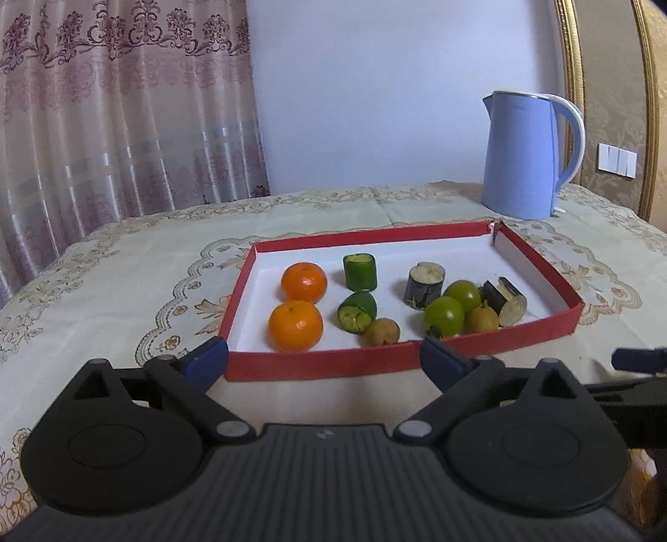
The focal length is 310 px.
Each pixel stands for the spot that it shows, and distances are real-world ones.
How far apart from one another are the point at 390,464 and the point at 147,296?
376mm

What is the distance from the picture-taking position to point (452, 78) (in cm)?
90.1

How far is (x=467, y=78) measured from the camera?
877 millimetres

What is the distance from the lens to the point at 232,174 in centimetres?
124.8

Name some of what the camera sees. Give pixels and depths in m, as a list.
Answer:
- tray (317, 365): 0.209 m
- blue kettle (521, 154): 0.439 m
- small brown fruit (382, 332): 0.228 m

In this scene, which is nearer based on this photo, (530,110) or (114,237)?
(530,110)

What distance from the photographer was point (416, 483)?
44mm

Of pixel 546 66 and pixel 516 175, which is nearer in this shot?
pixel 516 175

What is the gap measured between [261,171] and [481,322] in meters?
1.31

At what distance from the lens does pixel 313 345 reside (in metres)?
0.24

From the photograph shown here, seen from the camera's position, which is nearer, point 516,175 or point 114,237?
point 516,175

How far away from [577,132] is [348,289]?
19.48 inches

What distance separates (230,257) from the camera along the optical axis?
420 mm

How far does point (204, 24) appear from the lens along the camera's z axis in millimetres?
906

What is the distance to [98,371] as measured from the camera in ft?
0.24

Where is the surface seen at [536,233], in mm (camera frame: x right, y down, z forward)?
(342, -50, 419)

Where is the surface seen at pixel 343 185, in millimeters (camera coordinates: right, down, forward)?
(76, -331, 1273)

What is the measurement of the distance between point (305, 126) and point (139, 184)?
0.70 metres
